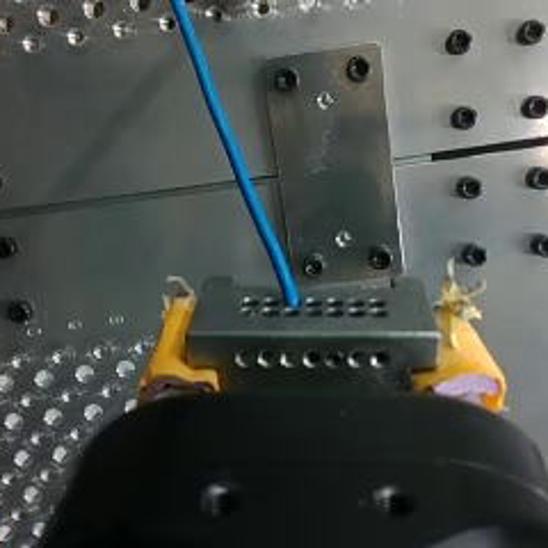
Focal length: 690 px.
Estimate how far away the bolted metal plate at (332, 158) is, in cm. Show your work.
Real size ≈ 4.8 cm
Edges: (279, 171), (388, 159)
Apparent size = √((388 - 279)² + (171 - 159)²) = 110 px
Depth = focal length × real size / apparent size = 690 × 4.8 / 110 = 30.1 cm
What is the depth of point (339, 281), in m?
0.31
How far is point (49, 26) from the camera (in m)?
0.29
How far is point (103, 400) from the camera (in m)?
0.34
